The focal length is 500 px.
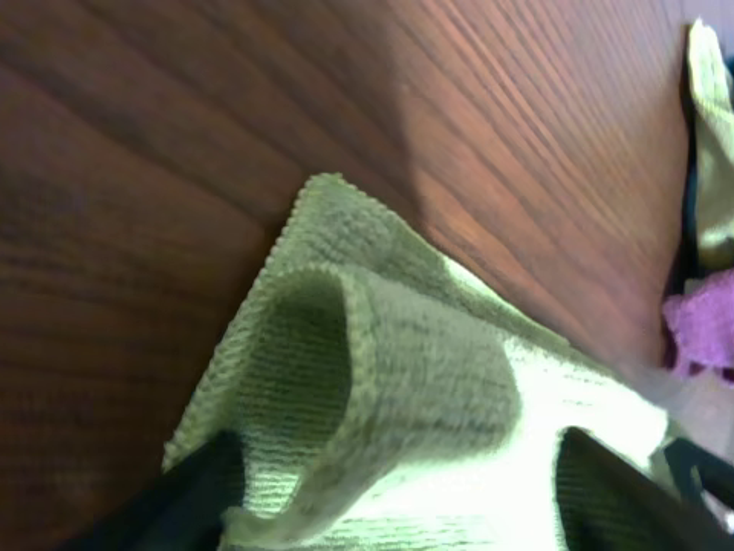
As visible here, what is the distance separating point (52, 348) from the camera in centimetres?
8.0

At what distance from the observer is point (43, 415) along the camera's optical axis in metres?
0.080

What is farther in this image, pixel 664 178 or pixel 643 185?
pixel 664 178

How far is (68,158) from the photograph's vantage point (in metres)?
0.078

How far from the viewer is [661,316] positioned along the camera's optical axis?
34.0 cm

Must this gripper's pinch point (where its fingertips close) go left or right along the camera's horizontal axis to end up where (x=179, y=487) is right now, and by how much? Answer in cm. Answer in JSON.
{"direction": "left", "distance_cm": 3.4}

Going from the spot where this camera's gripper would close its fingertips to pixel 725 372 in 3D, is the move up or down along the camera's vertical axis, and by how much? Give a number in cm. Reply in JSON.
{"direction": "down", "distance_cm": 4.8}

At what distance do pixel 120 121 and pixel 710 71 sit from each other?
14.01 inches

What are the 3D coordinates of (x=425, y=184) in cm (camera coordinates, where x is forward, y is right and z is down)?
(13.8, 1.7, -2.5)

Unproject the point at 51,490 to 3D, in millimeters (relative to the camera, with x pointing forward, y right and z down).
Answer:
(82, -51, 35)

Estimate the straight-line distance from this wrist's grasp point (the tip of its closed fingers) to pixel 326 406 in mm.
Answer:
20

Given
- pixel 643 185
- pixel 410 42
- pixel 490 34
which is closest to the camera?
pixel 410 42

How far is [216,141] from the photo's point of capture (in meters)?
0.094

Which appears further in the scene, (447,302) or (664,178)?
(664,178)

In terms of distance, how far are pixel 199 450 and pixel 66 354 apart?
2.8cm

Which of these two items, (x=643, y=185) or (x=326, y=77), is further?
(x=643, y=185)

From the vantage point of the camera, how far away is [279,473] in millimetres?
104

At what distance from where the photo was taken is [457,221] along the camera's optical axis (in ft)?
0.496

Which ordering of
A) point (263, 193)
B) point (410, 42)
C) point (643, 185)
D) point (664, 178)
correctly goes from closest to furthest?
point (263, 193), point (410, 42), point (643, 185), point (664, 178)

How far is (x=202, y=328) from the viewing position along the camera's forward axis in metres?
0.097

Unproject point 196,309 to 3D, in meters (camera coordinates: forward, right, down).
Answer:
(0.096, -0.032, 0.007)

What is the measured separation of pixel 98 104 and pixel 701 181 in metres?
0.376

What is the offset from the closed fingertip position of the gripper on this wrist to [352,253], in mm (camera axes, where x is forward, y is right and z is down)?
(20, -7, -39)

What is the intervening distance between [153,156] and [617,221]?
235 mm

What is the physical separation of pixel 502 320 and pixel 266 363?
0.303 ft

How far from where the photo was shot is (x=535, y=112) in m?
0.177
